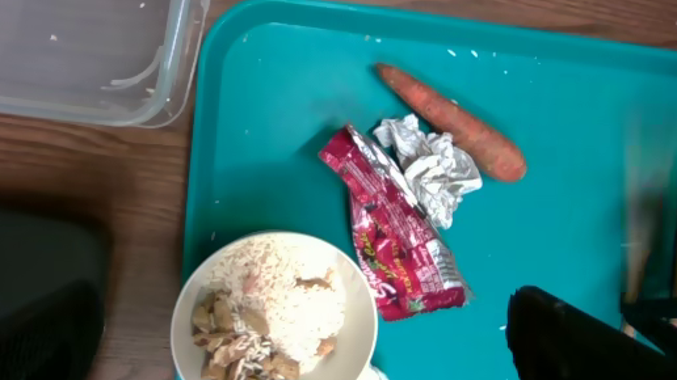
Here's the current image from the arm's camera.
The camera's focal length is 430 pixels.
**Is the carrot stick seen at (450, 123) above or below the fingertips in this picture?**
In the picture, the carrot stick seen at (450, 123) is above the fingertips.

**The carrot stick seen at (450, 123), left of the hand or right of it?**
Right, no doubt.

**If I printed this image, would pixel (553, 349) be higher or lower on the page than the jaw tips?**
Pixel (553, 349) is lower in the image.

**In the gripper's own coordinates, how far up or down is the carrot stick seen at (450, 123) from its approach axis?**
The up/down offset of the carrot stick seen at (450, 123) from the tool axis, in gripper coordinates, is 32 millimeters down.

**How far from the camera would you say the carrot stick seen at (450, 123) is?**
The carrot stick seen at (450, 123) sits about 277 millimeters away.

